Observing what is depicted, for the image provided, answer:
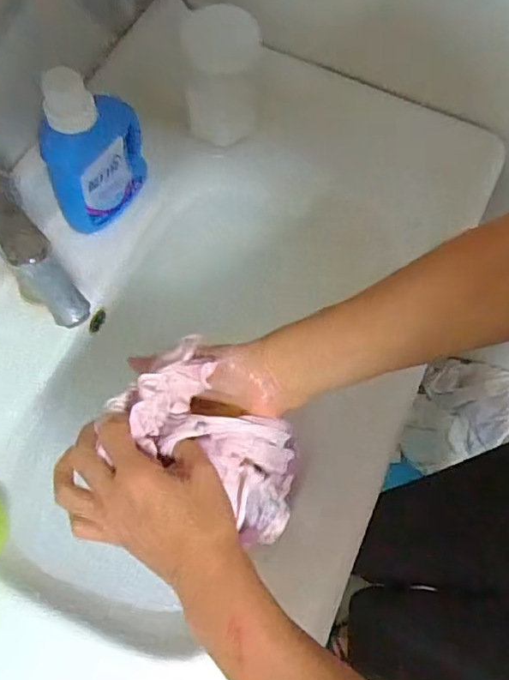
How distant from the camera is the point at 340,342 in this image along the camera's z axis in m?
0.387

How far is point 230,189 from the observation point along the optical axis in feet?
2.204

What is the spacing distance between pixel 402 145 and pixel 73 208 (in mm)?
411

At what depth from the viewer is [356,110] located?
0.658m

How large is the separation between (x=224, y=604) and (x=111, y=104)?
473mm

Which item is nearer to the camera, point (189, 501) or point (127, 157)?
point (189, 501)

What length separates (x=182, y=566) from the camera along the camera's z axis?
0.338 m

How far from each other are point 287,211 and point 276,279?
91 millimetres

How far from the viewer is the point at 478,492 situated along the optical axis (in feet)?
2.135

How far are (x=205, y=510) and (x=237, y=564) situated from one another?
0.040 meters

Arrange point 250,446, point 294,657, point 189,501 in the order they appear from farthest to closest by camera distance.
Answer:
point 250,446, point 189,501, point 294,657

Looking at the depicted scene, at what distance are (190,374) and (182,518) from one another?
0.358 feet

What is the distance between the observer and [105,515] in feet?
1.203

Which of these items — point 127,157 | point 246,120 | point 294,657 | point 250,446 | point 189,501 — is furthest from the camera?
point 246,120

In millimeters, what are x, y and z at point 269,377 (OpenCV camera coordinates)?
(11, 29, 406)

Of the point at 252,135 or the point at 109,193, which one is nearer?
the point at 109,193

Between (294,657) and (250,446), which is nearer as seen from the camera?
(294,657)

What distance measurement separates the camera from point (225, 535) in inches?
13.57

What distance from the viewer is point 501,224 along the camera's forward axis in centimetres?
36.4

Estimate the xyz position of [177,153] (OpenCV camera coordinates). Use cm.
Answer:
(-9.2, -22.3, 63.5)

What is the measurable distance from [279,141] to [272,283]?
179mm

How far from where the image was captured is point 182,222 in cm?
66.4

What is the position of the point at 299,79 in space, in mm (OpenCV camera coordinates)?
(55, -317, 646)
